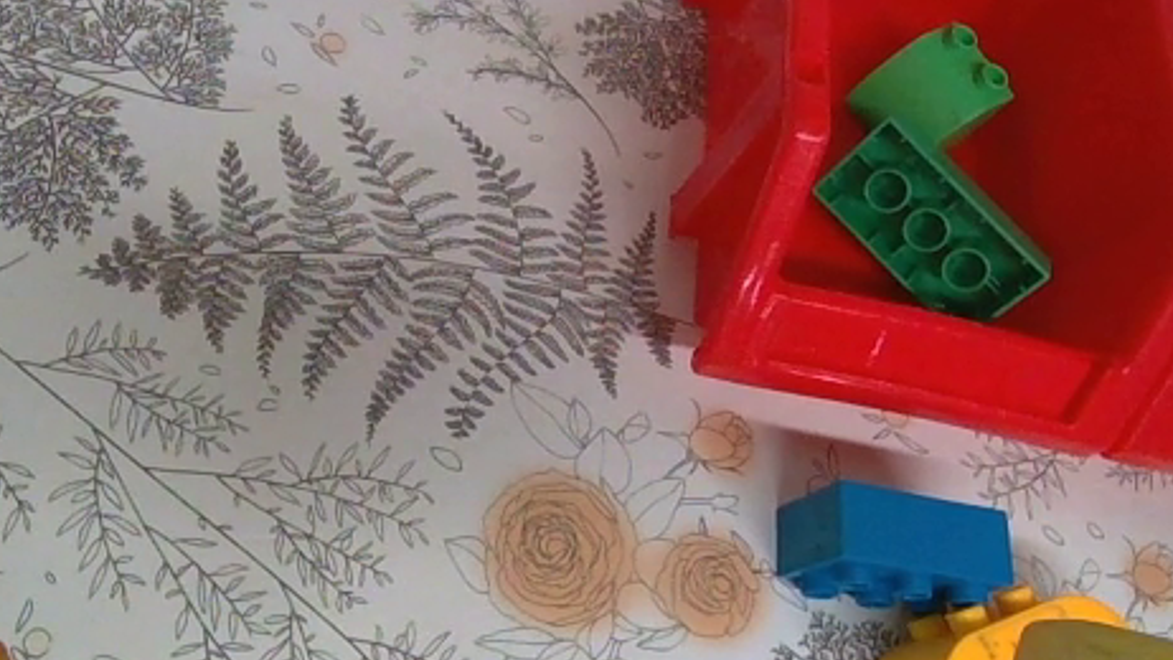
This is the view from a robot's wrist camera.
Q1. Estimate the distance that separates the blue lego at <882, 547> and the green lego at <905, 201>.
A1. About 10.6 centimetres

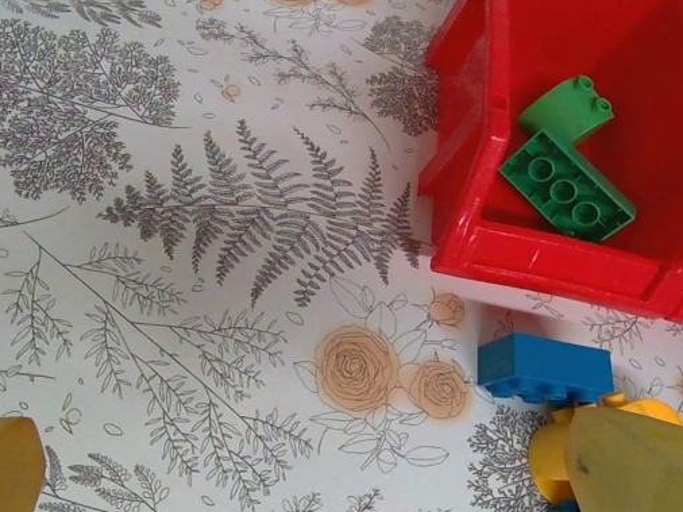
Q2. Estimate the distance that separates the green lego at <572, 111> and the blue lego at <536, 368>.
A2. About 15.5 centimetres

